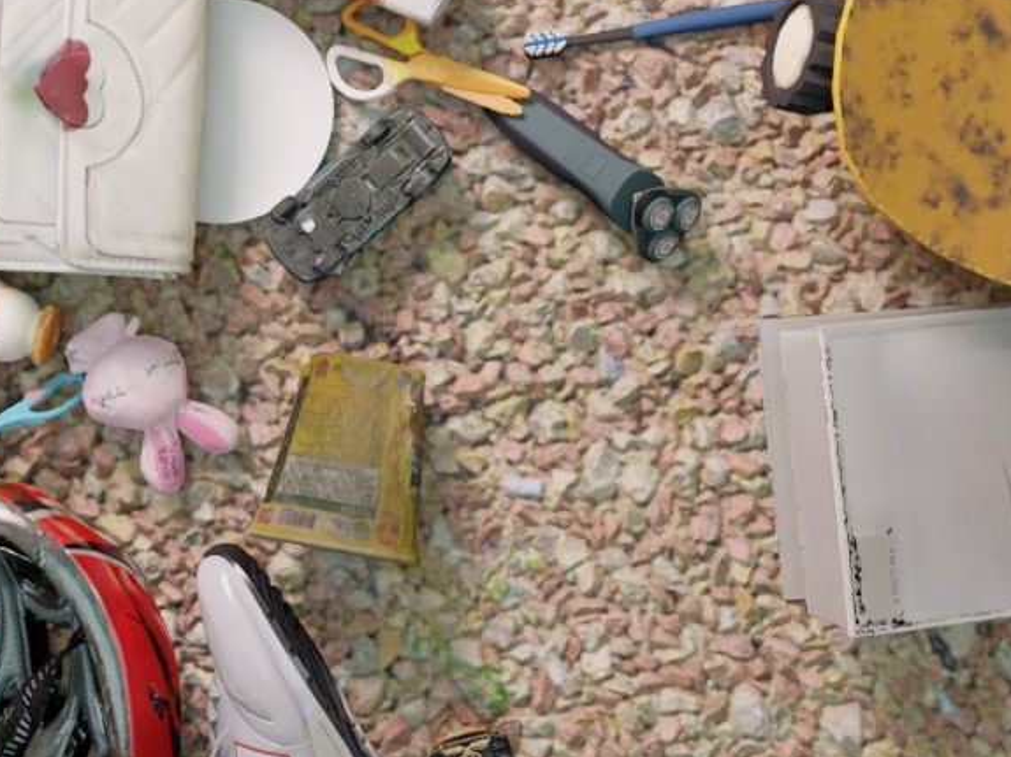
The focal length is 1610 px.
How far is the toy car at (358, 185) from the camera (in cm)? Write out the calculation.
Edge pixels: (280, 263), (434, 125)
Real size across the view ~ 12.0 cm
Apparent size = sqrt((434 - 280)**2 + (263 - 125)**2) = 207 px
Depth = focal length * real size / apparent size = 1610 * 12.0 / 207 = 93.3 cm
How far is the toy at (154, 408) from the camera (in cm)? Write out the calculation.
Edge pixels: (71, 338), (183, 483)
Real size across the view ~ 10.6 cm
Apparent size = sqrt((183 - 71)**2 + (483 - 338)**2) = 183 px
Depth = focal length * real size / apparent size = 1610 * 10.6 / 183 = 93.3 cm
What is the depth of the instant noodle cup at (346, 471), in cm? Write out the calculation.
Edge pixels: (335, 353), (335, 551)
Real size across the view ~ 11.2 cm
Apparent size = 551 - 353 = 198 px
Depth = focal length * real size / apparent size = 1610 * 11.2 / 198 = 91.1 cm
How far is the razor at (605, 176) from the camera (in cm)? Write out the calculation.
Edge pixels: (520, 100), (683, 240)
Real size across the view ~ 12.4 cm
Apparent size = sqrt((683 - 520)**2 + (240 - 100)**2) = 215 px
Depth = focal length * real size / apparent size = 1610 * 12.4 / 215 = 92.9 cm
